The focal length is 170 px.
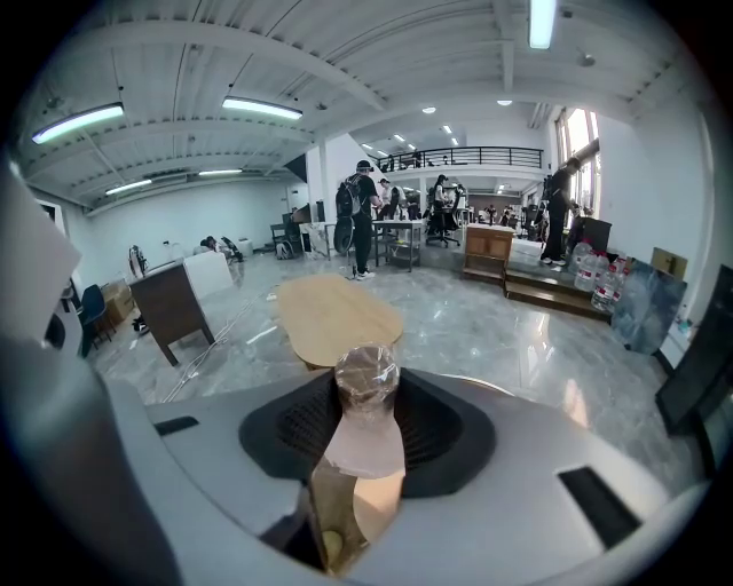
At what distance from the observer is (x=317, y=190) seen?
4246 millimetres

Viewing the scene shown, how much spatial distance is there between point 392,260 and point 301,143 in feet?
12.441

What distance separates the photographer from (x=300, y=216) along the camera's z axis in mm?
4493

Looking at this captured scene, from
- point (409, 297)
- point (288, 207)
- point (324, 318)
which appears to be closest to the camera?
point (324, 318)

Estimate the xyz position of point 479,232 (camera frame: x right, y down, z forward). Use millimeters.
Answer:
(1473, -726, 2041)

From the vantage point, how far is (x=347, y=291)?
110.9cm

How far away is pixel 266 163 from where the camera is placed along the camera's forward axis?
439.7 cm

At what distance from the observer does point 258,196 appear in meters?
5.145

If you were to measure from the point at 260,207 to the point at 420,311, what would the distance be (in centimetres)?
650.7

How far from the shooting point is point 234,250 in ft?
14.213

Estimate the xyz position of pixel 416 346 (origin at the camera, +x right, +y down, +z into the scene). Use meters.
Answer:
(0.360, 0.453, 1.263)

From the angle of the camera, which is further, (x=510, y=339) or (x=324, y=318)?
(x=510, y=339)

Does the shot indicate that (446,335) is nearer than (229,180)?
Yes

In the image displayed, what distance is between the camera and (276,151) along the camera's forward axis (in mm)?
3898

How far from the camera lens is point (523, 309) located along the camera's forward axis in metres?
1.556

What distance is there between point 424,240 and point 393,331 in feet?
10.432

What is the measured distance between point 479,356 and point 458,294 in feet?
3.389

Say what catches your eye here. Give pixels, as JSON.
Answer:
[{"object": "crinkled film lid", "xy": [367, 380]}]
